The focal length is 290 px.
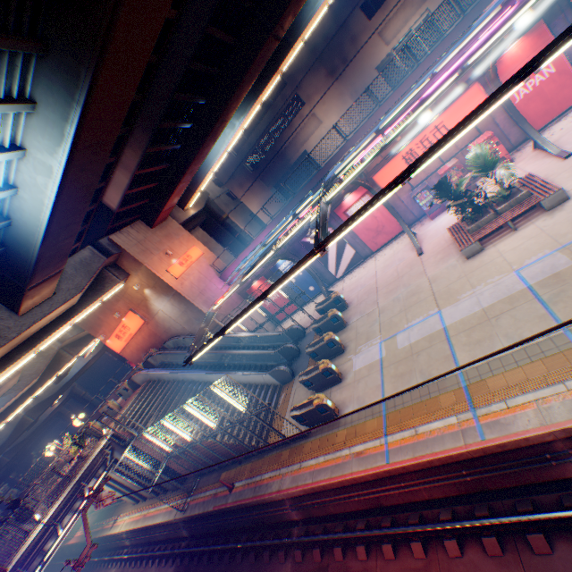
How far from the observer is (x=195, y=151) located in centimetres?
1945

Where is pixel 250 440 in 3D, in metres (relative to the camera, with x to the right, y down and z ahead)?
(-1.93, 8.41, 15.61)

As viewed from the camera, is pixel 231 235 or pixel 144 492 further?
pixel 231 235

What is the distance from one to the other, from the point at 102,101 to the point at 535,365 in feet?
48.2

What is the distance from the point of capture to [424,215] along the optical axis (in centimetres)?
1900

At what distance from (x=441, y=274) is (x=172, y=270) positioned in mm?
18773

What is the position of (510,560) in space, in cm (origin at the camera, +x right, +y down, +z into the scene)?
(522, 638, 664)

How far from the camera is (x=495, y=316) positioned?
9.83 metres

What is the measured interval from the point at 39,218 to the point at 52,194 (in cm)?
149

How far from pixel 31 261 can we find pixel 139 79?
8.98 meters

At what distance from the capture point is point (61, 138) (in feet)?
29.2

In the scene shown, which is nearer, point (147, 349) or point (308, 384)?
point (308, 384)

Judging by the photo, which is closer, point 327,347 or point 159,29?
point 159,29

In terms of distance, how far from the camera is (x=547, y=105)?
14.7 metres

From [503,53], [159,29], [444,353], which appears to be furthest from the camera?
[503,53]

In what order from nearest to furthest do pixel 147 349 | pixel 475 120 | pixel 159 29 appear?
pixel 475 120 < pixel 159 29 < pixel 147 349

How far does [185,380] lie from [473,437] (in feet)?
58.8

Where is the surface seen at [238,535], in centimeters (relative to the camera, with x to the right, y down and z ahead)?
(-235, 1226, 1403)

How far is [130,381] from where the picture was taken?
22344mm

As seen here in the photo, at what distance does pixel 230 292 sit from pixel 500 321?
1003 centimetres

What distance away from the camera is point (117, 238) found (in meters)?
21.0

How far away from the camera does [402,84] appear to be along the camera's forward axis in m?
15.6

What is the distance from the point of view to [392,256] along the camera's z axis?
18.8 metres
